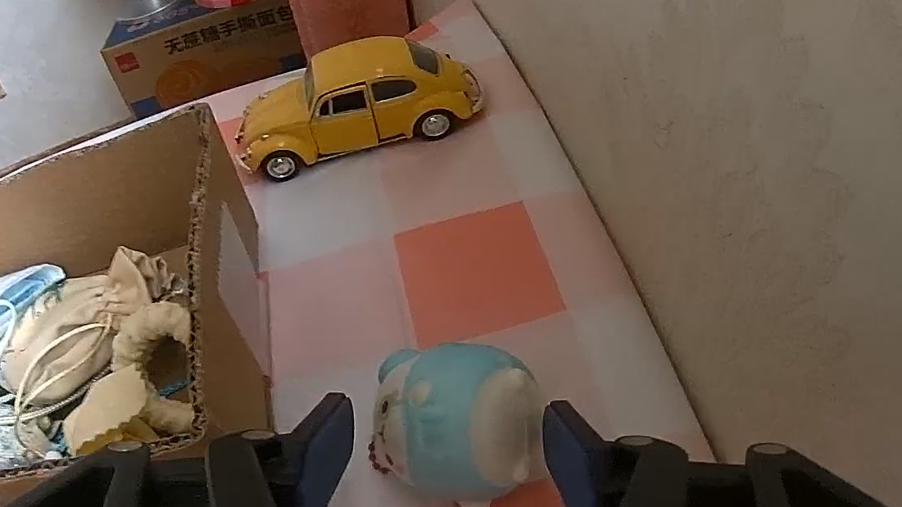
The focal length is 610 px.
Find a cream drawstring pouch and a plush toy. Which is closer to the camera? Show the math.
Cream drawstring pouch: at (86, 331), depth ≈ 19.0 cm
Plush toy: at (463, 425), depth ≈ 15.4 cm
Comparison: 15.4 < 19.0
Closer to the camera: plush toy
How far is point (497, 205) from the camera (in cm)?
25.4
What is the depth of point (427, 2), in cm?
61.1
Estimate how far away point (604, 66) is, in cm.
20.8
